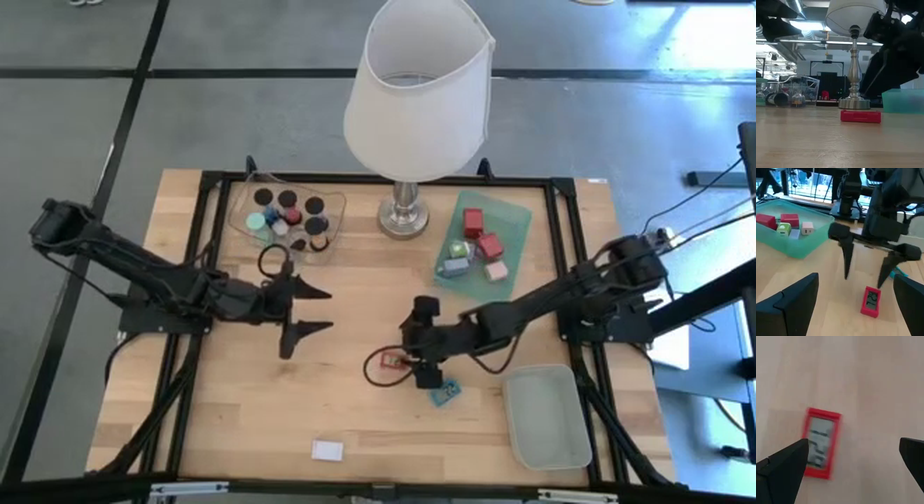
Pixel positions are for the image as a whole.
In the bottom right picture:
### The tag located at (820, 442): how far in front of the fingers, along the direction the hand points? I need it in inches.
That'd be 1.1 inches.

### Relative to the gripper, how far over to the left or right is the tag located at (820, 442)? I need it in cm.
Close to 3.0 centimeters left.

